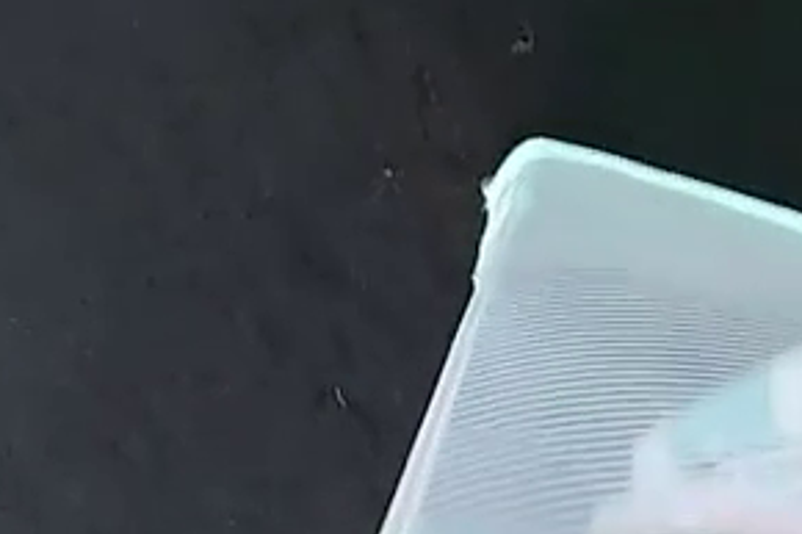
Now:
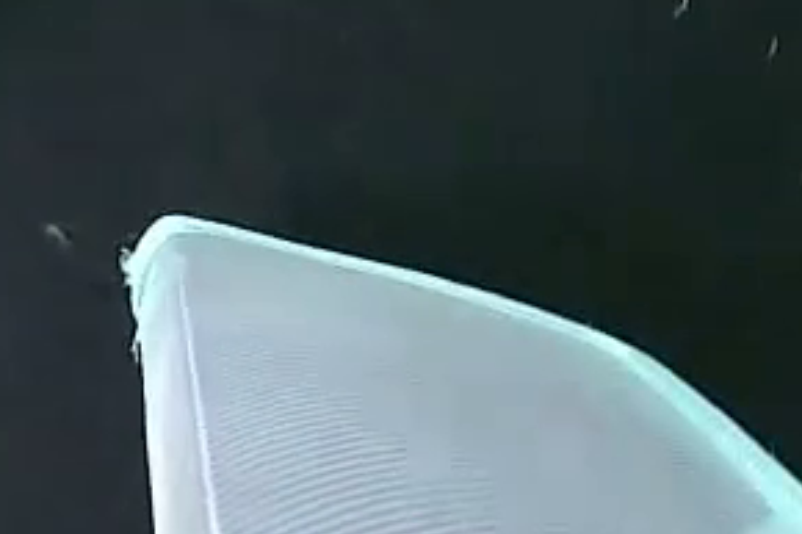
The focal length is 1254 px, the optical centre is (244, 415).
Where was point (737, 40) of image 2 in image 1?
out of view
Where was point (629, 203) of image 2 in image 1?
out of view
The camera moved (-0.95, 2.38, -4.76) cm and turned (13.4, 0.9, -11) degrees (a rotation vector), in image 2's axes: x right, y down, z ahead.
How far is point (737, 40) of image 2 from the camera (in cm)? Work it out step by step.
In image 1: out of view, so can't triangulate
Depth by eye ≈ 38.5 cm
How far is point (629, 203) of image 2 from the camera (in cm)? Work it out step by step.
In image 1: out of view, so can't triangulate
Depth by eye ≈ 37.2 cm
